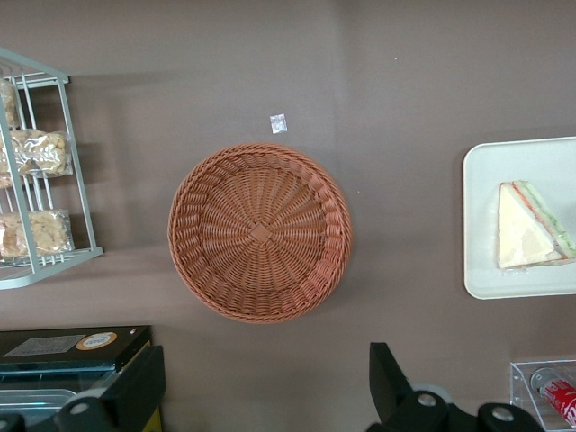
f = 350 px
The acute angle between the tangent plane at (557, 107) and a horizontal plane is 0 deg.
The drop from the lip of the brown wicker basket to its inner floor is 1.8 inches.
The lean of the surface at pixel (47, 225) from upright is 72 deg.
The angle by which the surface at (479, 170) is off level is 1 deg.
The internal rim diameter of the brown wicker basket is 10.8 inches.
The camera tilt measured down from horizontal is 82 deg.
